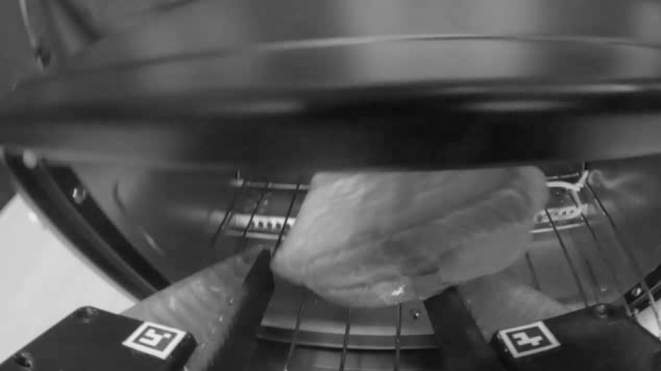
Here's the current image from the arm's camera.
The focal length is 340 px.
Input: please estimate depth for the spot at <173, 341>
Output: 7.6 centimeters
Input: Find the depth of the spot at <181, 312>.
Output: 10.0 centimeters
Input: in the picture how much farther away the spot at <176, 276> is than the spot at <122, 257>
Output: 3.2 centimeters
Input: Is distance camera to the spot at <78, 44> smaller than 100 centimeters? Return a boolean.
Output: true
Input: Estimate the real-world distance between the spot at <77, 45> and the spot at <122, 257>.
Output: 76.8 centimeters
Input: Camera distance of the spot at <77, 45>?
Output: 55.6 centimeters
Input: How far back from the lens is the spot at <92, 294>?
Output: 23.3 centimeters
